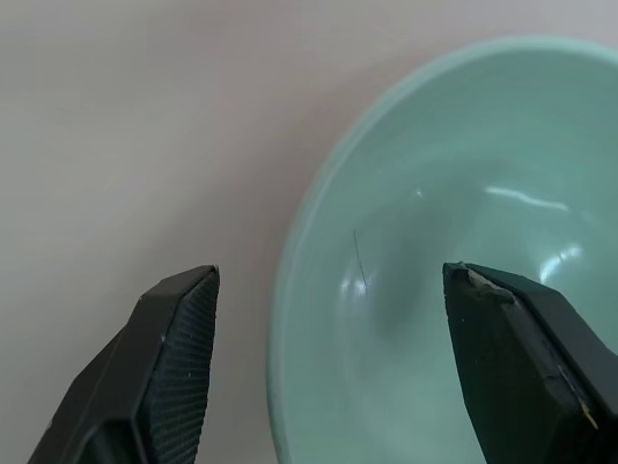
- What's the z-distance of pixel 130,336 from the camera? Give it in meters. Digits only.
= 0.067
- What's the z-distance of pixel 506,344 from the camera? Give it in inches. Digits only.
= 2.9
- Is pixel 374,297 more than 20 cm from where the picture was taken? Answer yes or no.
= No
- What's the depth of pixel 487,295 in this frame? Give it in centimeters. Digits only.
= 8.1
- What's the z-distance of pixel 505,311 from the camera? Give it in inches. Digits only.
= 2.9
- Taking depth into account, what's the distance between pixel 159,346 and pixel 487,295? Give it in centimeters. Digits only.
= 5.5
